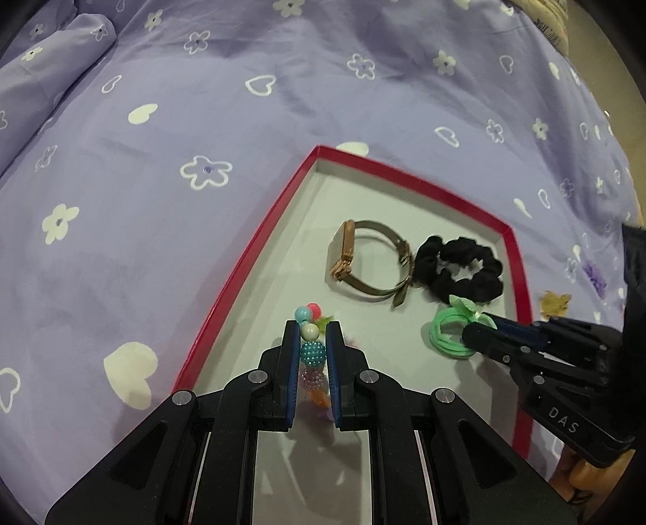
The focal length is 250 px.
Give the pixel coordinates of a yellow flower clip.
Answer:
(554, 302)

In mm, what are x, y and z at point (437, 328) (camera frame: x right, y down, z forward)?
(80, 40, 141)

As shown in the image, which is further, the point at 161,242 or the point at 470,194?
the point at 470,194

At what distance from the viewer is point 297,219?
18.2 centimetres

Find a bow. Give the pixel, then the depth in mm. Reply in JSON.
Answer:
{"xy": [447, 334], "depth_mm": 147}

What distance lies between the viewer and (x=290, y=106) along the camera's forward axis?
0.754 feet

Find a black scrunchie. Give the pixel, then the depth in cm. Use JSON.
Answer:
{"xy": [459, 270], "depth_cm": 17.2}

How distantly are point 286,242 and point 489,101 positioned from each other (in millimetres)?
419

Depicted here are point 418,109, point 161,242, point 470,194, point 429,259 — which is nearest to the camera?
point 161,242

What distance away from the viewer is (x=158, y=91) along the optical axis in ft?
0.676

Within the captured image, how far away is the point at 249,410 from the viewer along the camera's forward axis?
0.206ft

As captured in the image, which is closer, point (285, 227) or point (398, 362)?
point (398, 362)

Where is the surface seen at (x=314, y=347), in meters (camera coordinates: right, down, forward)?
(0.001, 0.039, 0.114)

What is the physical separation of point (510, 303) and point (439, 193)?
0.391 ft

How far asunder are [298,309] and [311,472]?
0.093 meters

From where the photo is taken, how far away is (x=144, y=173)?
0.161 meters

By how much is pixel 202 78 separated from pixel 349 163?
220 mm

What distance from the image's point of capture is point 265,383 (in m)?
0.074

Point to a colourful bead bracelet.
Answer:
[311, 351]

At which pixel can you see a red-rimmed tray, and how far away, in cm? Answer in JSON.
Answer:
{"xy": [258, 246], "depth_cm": 14.4}

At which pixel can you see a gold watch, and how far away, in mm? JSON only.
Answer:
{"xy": [363, 258], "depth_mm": 175}

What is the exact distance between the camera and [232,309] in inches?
5.23

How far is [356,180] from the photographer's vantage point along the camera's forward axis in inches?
8.45
